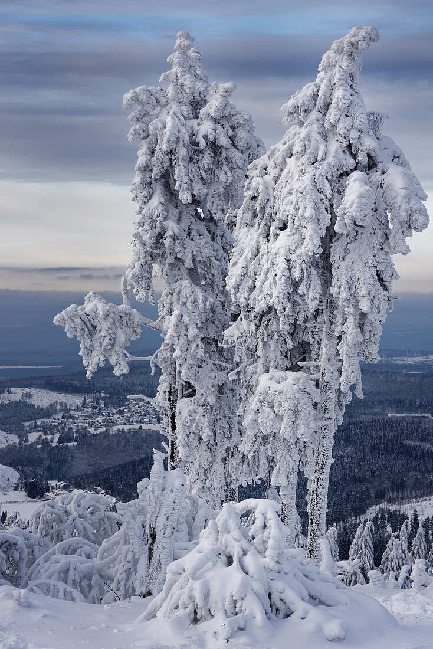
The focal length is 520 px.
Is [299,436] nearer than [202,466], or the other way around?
[299,436]

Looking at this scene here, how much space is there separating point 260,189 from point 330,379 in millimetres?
4534

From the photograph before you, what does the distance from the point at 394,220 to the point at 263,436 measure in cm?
567

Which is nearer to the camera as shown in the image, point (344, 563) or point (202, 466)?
point (344, 563)

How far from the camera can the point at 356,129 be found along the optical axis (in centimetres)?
1070

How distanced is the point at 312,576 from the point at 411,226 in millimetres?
6996

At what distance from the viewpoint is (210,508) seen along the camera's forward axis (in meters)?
11.5

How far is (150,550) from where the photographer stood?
877 centimetres

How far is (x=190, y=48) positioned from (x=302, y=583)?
1386cm

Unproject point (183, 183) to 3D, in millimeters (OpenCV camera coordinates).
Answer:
(-832, -3527, 12875)

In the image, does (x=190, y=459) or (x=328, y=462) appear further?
(x=190, y=459)

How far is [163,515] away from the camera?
28.5ft

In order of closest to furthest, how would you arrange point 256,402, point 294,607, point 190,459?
1. point 294,607
2. point 256,402
3. point 190,459

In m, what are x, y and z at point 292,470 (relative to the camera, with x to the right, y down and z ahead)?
(1.74, 3.35, 11.84)

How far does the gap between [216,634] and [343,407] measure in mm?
8947

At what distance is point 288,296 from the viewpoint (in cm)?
1137

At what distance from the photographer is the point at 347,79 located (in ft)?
35.7

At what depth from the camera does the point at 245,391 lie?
42.4 ft

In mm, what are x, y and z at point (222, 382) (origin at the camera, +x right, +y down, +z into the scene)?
(174, 1633, 14492)

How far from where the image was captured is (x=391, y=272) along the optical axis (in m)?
10.5

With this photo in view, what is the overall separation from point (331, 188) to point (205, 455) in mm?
8176

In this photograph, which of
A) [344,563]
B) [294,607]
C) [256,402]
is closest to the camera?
[294,607]

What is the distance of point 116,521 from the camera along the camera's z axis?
13594mm
